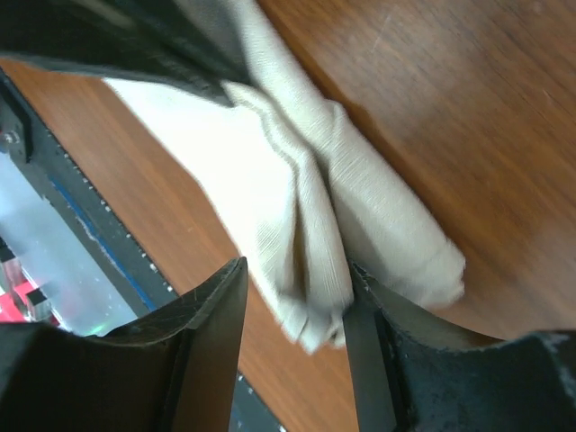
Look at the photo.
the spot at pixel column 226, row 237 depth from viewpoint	22.3 cm.
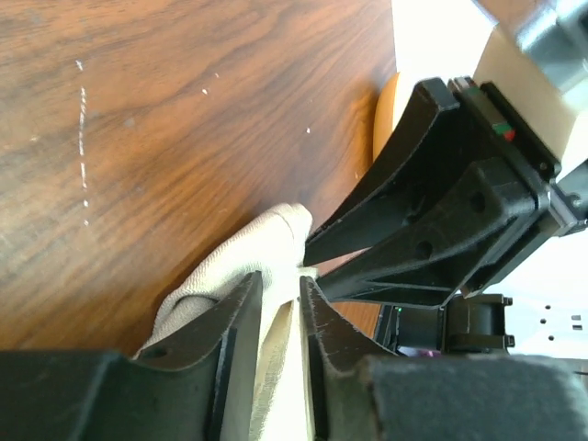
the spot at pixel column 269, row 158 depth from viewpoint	19.3 cm.
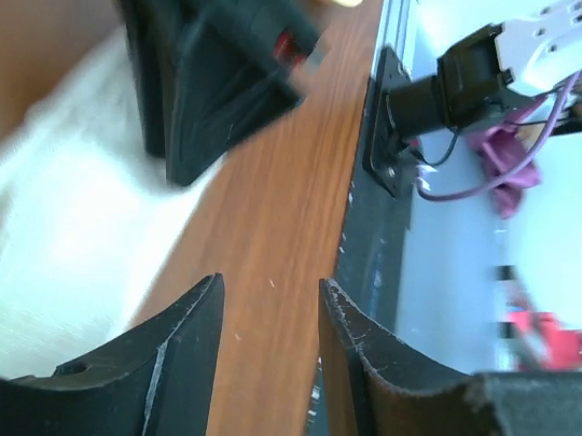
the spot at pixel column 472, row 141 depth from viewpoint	77.2 cm.
